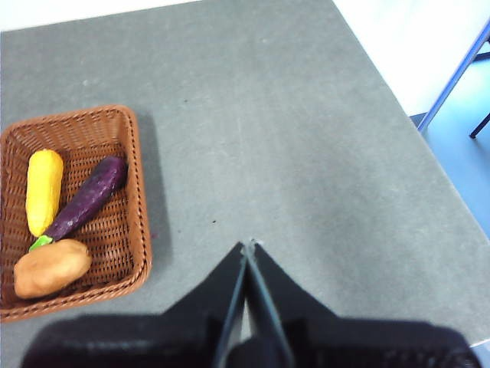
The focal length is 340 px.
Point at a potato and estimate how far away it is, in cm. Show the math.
Pixel: (51, 266)
Opposite edges: (41, 246), (59, 289)
Size in the image = √((59 - 41)² + (289 - 246)²) = 47 px
True size ≈ 5.5 cm
Distance from the camera = focal length × true size / size in the image = 340 × 5.5 / 47 = 39.8 cm
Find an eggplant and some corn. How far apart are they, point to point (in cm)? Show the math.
Eggplant: pixel (106, 179), depth ≈ 47.7 cm
Corn: pixel (44, 172), depth ≈ 47.5 cm
Difference in the image plane ≈ 8.3 cm
Depth difference = 47.7 - 47.5 = 0.2 cm
Straight-line distance = √(difference in the image plane² + depth difference²) = √(8.3² + 0.2²) = 8.3 cm
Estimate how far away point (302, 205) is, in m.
0.521
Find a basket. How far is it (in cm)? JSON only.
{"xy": [84, 136], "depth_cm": 53.4}
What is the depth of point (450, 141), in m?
1.518
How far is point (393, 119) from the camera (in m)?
0.607
